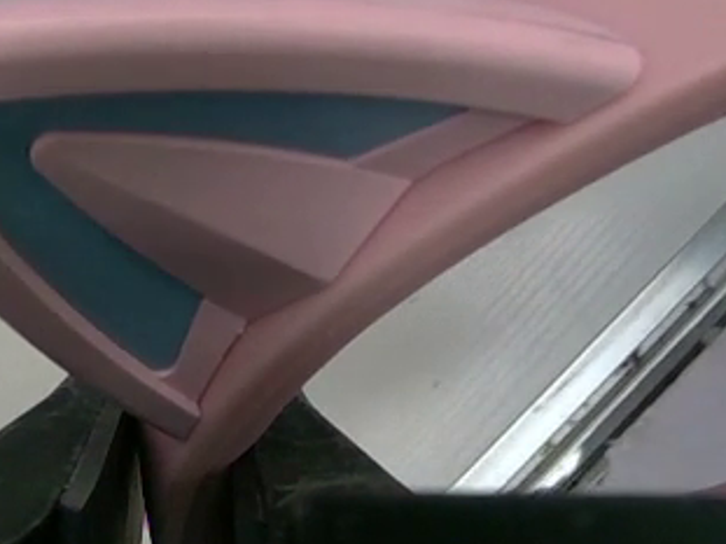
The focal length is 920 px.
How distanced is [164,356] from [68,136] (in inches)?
1.14

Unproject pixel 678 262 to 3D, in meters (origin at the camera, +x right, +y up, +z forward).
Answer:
(0.141, 0.005, 0.440)

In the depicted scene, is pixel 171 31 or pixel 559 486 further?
pixel 559 486

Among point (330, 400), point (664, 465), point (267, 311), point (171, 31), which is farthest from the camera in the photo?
point (664, 465)

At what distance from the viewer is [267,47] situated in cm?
7.1

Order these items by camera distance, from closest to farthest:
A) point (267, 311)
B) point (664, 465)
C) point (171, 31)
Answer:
1. point (171, 31)
2. point (267, 311)
3. point (664, 465)

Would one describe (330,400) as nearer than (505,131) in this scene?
No

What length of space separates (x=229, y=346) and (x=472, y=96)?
0.122ft

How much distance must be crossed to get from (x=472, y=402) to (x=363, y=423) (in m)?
0.050

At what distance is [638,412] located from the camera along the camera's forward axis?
1.421ft

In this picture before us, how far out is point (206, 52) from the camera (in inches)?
2.77

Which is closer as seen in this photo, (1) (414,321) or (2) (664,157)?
(1) (414,321)

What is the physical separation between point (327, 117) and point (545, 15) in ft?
0.064

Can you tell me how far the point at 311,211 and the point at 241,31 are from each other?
0.020 meters

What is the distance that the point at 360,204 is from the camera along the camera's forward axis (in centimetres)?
8.6

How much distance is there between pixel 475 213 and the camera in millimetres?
83

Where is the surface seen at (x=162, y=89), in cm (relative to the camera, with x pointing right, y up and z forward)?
(-1.6, 1.5, 7.3)

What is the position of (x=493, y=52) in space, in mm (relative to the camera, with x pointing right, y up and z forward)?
(10, 17, 74)

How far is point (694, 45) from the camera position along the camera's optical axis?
7.7 centimetres

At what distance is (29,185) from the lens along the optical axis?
0.078 m

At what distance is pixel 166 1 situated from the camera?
0.229 ft

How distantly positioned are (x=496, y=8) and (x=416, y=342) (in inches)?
13.49

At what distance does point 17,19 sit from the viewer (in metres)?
0.067
